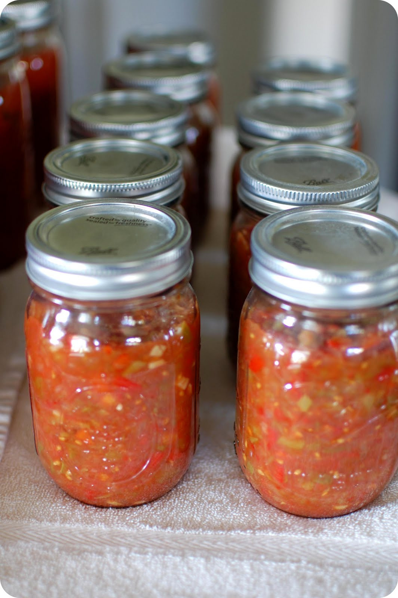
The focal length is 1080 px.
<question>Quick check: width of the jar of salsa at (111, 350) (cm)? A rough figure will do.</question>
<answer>~8 centimeters</answer>
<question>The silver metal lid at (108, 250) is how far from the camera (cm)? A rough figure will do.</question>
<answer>~48 centimeters</answer>
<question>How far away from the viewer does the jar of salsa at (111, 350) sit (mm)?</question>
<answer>~466 millimeters</answer>
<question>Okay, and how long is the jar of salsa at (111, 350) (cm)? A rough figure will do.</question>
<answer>~14 centimeters</answer>
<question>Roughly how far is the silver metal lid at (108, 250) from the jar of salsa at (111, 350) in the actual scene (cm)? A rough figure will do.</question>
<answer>~4 centimeters</answer>
